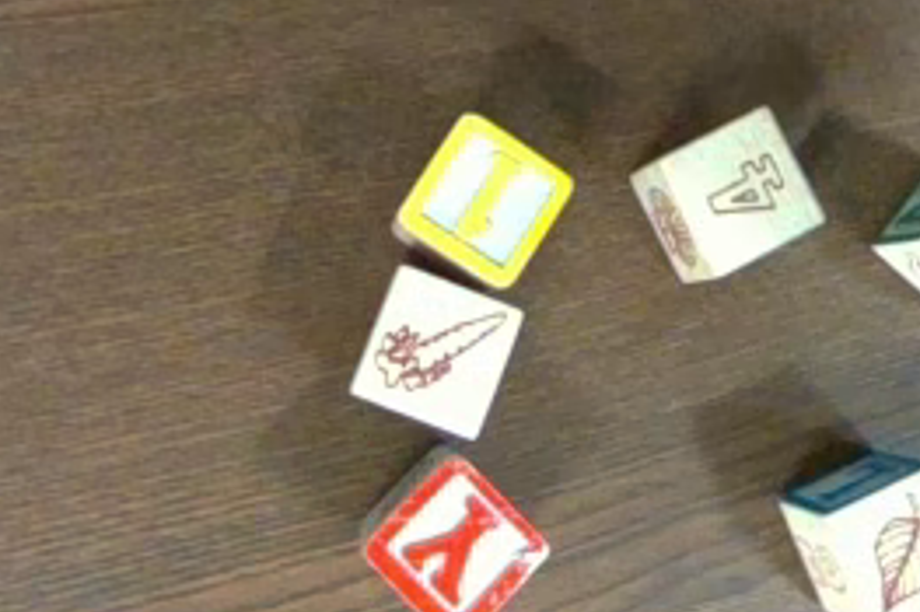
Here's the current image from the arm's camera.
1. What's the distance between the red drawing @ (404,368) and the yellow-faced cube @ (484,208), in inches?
roughly 1.6 inches
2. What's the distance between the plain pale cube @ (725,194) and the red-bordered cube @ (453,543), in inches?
roughly 3.9 inches
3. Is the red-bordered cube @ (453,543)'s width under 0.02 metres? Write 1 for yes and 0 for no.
0
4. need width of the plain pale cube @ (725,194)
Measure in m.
roughly 0.035 metres
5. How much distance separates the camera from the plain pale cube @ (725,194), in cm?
roughly 25.9 centimetres
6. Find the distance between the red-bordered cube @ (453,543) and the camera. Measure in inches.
roughly 9.6 inches
